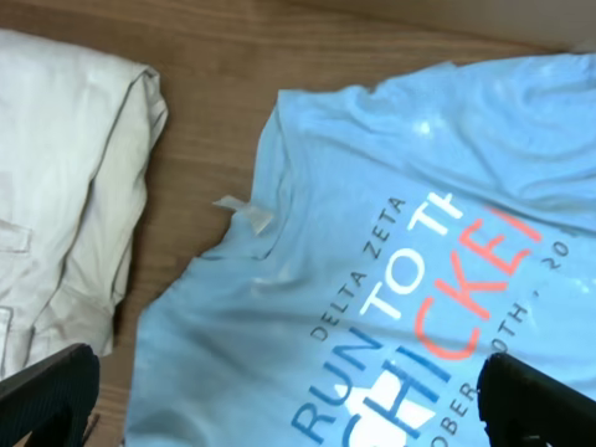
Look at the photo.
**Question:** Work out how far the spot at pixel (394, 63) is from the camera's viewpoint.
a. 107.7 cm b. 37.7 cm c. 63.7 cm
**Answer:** b. 37.7 cm

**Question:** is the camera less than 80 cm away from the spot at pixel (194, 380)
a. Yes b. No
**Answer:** a. Yes

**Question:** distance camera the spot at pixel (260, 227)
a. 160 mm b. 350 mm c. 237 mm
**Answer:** b. 350 mm

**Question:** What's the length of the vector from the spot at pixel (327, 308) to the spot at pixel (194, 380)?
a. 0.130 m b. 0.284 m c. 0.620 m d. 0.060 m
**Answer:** a. 0.130 m

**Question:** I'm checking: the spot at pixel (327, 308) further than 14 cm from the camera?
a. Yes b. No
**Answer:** a. Yes

